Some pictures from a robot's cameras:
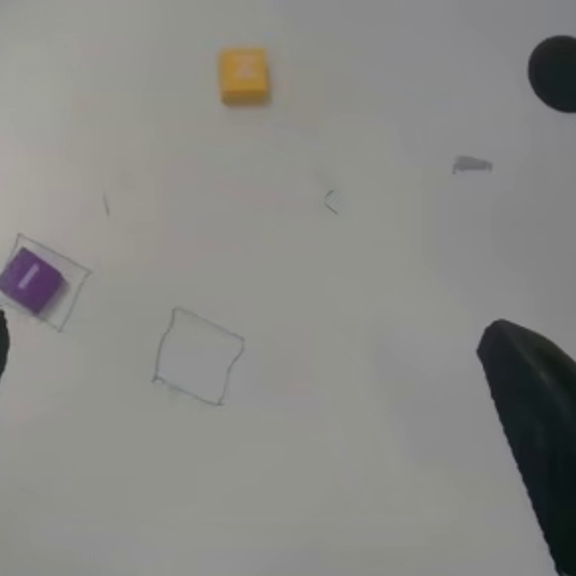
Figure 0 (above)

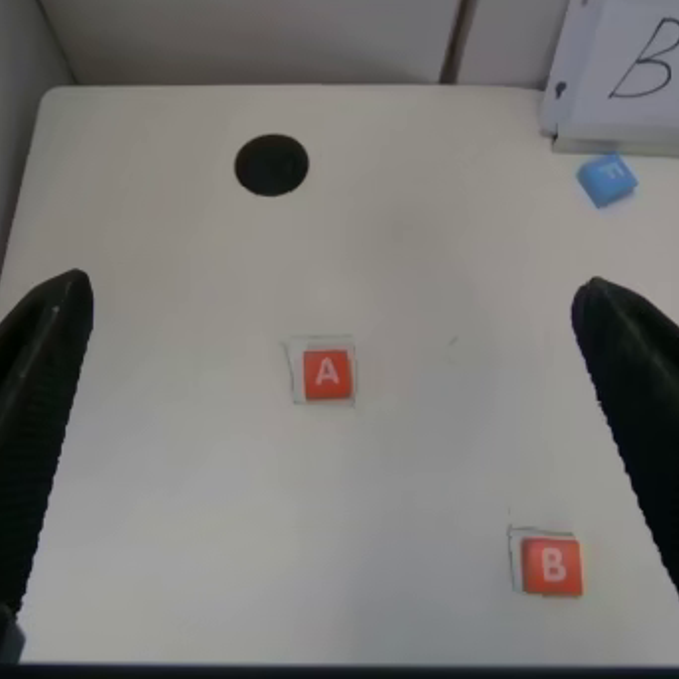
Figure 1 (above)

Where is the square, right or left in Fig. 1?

right

